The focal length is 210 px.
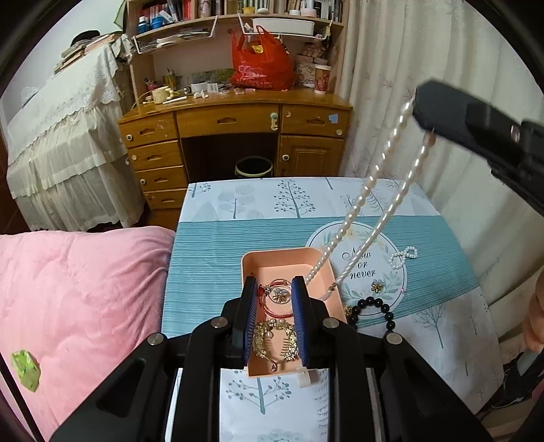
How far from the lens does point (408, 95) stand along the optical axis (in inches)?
18.57

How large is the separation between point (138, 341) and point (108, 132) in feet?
3.47

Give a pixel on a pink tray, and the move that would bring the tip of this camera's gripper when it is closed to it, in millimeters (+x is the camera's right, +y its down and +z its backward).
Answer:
(285, 255), offset (23, 2, -187)

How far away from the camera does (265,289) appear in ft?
1.01

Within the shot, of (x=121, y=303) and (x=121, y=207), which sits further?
(x=121, y=207)

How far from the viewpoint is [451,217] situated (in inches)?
16.08

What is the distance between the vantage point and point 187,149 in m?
1.00

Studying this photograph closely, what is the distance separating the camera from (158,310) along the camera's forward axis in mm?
445

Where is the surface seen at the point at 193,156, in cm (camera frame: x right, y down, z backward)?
(-44.2, -42.3, -108.7)

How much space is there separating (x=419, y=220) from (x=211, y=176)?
130.3 cm

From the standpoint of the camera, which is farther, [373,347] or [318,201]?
[318,201]

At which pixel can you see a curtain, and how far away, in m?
(384,67), 0.515 m

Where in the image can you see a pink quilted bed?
(78,299)

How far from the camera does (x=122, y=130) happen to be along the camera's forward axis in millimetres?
776

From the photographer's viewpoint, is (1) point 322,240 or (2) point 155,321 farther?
(2) point 155,321

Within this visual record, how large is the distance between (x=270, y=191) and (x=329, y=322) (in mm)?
408

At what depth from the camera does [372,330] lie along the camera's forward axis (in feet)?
0.87

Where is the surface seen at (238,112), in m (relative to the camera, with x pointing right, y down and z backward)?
(-0.146, -0.530, -0.822)

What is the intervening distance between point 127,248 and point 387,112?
0.94 metres

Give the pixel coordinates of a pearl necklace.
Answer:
(353,210)

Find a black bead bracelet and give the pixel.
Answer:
[373, 306]

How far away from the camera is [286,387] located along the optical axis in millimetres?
218

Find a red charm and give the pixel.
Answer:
[261, 290]
